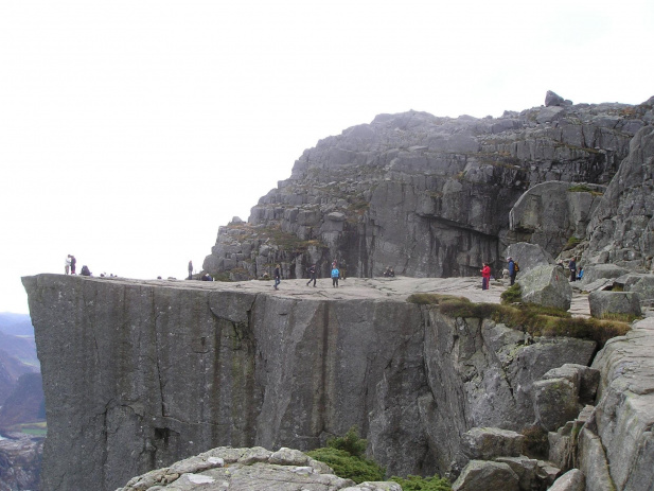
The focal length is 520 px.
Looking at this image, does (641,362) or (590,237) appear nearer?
(641,362)

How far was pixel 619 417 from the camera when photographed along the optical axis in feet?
31.1

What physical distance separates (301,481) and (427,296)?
15812 millimetres

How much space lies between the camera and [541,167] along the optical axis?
210ft

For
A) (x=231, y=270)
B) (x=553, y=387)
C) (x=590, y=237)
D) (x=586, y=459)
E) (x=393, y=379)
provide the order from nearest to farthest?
1. (x=586, y=459)
2. (x=553, y=387)
3. (x=393, y=379)
4. (x=590, y=237)
5. (x=231, y=270)

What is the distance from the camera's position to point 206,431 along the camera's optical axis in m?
28.3

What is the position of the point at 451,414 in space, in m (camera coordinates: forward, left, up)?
(22.06, -5.30, -7.20)

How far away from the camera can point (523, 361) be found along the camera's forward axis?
660 inches

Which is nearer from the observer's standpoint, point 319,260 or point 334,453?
point 334,453

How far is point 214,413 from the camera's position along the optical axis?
28.4 metres

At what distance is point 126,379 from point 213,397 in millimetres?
5127

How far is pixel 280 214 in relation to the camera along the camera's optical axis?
7188 centimetres

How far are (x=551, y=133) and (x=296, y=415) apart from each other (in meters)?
58.0

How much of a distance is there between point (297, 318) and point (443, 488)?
1543 centimetres

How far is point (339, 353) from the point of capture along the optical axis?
26687 mm

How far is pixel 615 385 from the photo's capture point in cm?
1045

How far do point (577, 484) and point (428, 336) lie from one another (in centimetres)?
1533

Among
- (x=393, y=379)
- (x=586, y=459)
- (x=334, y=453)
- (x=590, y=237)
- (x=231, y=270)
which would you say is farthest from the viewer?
(x=231, y=270)

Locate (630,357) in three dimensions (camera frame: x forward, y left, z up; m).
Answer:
(12.16, -7.14, -2.65)

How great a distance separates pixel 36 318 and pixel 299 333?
50.1 ft

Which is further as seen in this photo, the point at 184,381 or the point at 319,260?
the point at 319,260

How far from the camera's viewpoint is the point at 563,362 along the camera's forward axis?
1571 cm

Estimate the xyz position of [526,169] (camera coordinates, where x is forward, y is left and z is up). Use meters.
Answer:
(64.04, -24.71, 9.46)
